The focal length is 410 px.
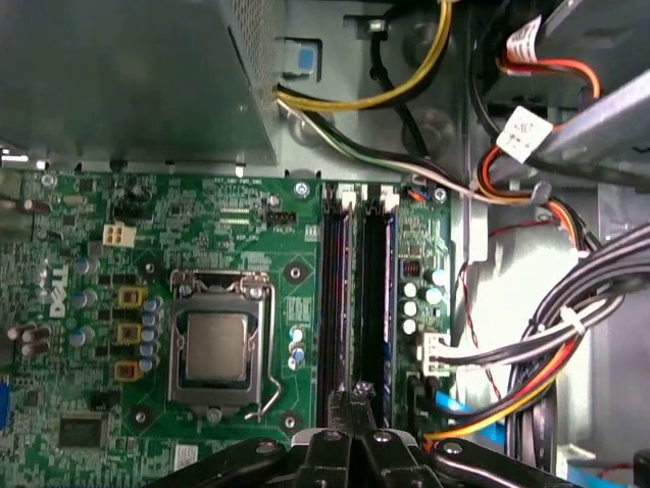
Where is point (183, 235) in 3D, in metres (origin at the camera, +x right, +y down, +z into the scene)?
(-0.073, -0.004, 0.209)

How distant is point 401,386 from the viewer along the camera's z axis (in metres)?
0.202

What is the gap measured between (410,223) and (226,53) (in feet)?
0.428

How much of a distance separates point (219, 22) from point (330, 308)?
0.140 metres

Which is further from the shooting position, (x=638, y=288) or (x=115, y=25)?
(x=638, y=288)

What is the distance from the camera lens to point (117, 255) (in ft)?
0.679

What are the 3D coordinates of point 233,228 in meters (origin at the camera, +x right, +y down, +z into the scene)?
(-0.048, -0.008, 0.210)

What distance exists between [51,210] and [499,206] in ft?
0.794

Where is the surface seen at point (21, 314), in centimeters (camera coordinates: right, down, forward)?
(-15.5, 3.6, 20.4)

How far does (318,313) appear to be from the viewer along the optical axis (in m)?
0.206

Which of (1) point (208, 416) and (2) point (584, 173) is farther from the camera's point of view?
(1) point (208, 416)

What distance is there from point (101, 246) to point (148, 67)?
115 millimetres

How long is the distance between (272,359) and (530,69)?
6.77 inches

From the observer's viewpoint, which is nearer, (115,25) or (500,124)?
(115,25)

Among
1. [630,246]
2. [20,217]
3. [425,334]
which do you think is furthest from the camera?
[20,217]

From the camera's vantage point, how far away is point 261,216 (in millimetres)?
210

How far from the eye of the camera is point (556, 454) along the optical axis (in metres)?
0.147

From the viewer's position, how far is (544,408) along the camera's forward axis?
0.509ft

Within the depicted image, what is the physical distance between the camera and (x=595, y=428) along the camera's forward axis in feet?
0.730

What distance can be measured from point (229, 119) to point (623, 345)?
24.4 centimetres

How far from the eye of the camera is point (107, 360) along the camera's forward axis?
0.202m

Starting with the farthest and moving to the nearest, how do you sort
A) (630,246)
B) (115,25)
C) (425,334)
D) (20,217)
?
(20,217) > (425,334) > (630,246) > (115,25)

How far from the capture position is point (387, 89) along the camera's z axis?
225 mm
